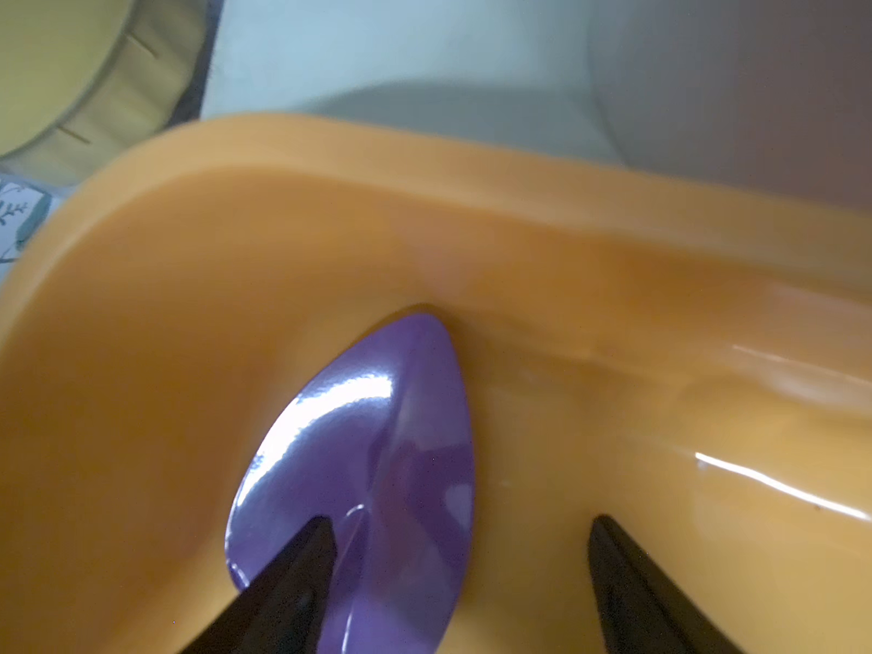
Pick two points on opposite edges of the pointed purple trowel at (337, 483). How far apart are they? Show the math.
Physical size ≈ 6.4 cm
Endpoints: (241, 483), (473, 483)
Apparent size = 473 - 241 = 232 px
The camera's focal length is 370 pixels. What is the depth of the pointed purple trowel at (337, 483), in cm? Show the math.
Depth = focal length × physical size / apparent size = 370 × 6.4 / 232 = 10.2 cm
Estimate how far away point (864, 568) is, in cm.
8.4
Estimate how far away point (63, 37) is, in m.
0.094
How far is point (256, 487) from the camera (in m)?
0.100
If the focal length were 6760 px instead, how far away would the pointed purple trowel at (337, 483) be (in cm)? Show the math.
Depth = focal length × physical size / apparent size = 6760 × 6.4 / 232 = 186.5 cm
